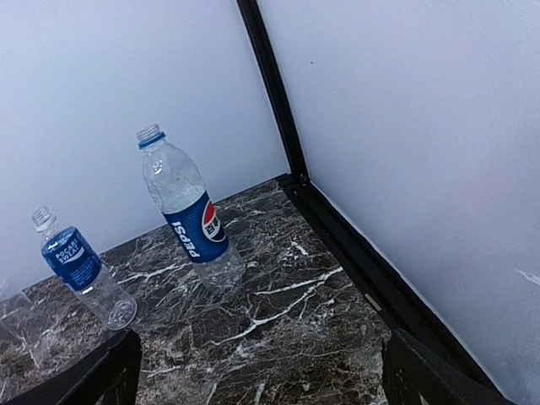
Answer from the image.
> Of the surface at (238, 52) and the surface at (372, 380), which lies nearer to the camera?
The surface at (372, 380).
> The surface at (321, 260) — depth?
About 377 millimeters.
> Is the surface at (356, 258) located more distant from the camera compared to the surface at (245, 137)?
No.
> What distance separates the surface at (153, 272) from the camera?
About 461 millimeters.
